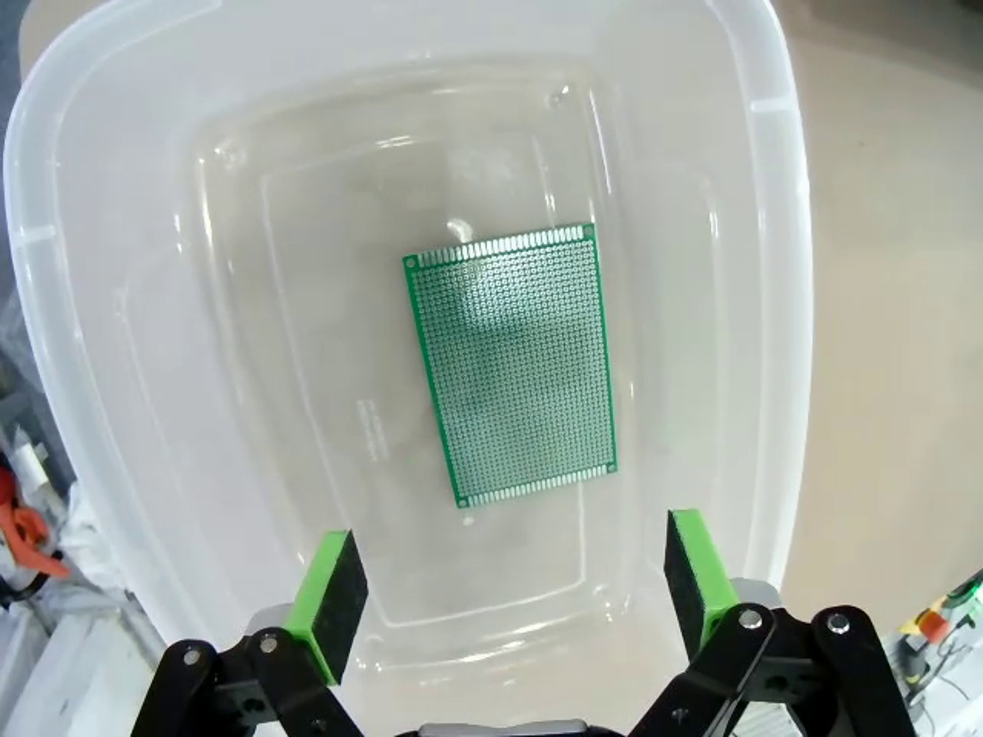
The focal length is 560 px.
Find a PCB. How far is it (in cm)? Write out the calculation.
Pixel: (515, 367)
Opposite edges: (429, 383), (606, 345)
Apparent size = √((606 - 429)² + (383 - 345)²) = 181 px
Physical size ≈ 8.0 cm
Depth = focal length · physical size / apparent size = 560 · 8.0 / 181 = 24.8 cm
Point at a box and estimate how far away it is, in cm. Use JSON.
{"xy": [776, 231], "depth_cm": 14.0}
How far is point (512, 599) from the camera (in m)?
0.288
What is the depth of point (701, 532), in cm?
12.4
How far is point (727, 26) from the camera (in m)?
0.122
